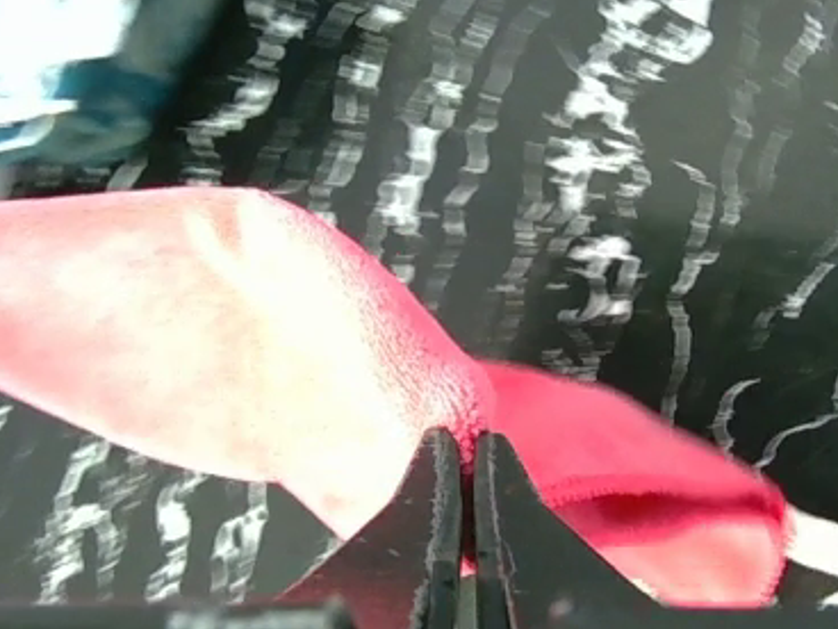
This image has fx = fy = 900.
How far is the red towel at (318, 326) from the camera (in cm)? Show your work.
Actual span ≈ 6.3 cm
Endpoints: (255, 480), (353, 244)
Apparent span = √((353 − 255)² + (480 − 244)²) = 256 px
Distance from the camera = focal length × actual span ÷ apparent span = 900 × 6.3 ÷ 256 = 22.1 cm
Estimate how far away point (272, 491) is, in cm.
48.8
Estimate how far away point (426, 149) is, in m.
0.499
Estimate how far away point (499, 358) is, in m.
0.438
